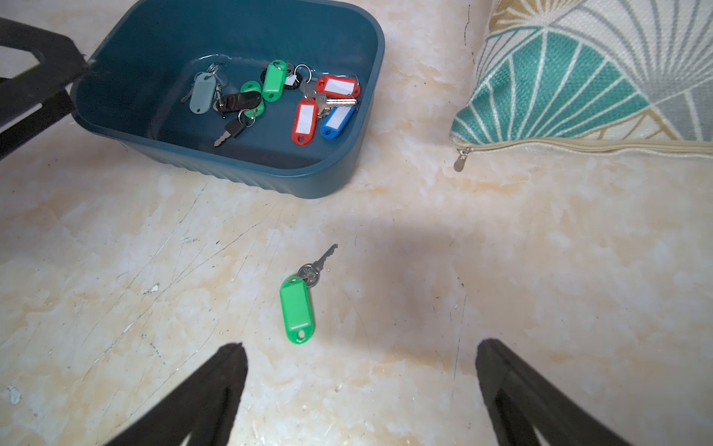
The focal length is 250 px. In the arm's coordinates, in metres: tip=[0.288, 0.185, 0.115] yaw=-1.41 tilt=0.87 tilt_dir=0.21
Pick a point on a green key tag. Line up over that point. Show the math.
Green key tag: at (293, 290)
Spot straight below the gripper: (368, 348)
Error right in the image ≈ -0.060 m
Error up in the image ≈ 0.040 m
Image right, in the arm's axes = (cos(yaw), sin(yaw)) = (cos(-1.41), sin(-1.41)) = (0.160, -0.987)
Image up, in the arm's axes = (-sin(yaw), cos(yaw)) = (0.987, 0.160)
Move = error right · image right + error up · image up = -0.060 · (0.160, -0.987) + 0.040 · (0.987, 0.160) = (0.030, 0.066) m
Goal = tip + move = (0.288, 0.185) + (0.030, 0.066) = (0.318, 0.251) m
Length of the move = √(0.030² + 0.066²) = 0.072 m
Already lined up (within 0.02 m)? 0.072 ≥ 0.02, so no
